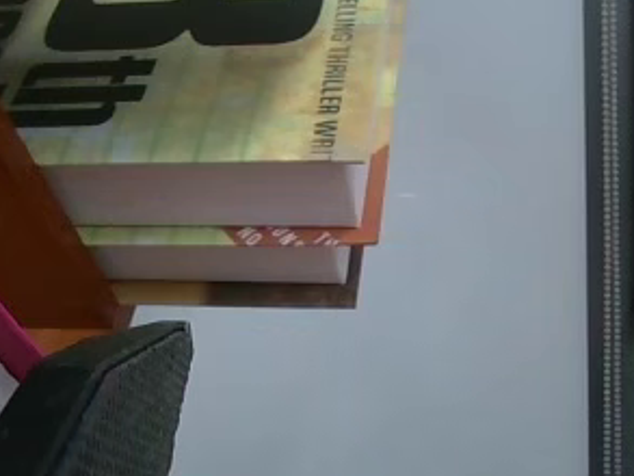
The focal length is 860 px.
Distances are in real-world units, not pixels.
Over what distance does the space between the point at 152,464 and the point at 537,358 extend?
0.667 metres

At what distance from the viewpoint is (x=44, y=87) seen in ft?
0.824

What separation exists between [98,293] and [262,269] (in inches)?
1.83

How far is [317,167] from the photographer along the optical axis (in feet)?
0.695

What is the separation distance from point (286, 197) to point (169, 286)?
5.3cm

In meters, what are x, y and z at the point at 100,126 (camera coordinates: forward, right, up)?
(0.234, -0.057, 0.029)

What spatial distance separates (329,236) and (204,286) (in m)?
0.048

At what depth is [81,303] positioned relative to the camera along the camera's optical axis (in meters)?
0.247

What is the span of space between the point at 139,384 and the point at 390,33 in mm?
175

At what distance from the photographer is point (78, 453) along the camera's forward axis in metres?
0.071

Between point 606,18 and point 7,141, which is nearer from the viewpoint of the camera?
point 7,141

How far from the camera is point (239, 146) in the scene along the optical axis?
8.60 inches

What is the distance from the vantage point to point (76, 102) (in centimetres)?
24.4

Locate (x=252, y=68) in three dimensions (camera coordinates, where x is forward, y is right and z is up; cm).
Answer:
(23.7, -1.7, 4.6)

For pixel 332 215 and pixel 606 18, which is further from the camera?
pixel 606 18

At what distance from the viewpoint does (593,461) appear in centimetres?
71.4

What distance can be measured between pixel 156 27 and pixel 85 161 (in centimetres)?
5.5

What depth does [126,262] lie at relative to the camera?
0.813 ft

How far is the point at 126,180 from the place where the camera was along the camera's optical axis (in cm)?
22.7

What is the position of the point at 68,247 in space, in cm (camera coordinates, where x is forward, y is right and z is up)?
(23.1, -6.5, -0.3)
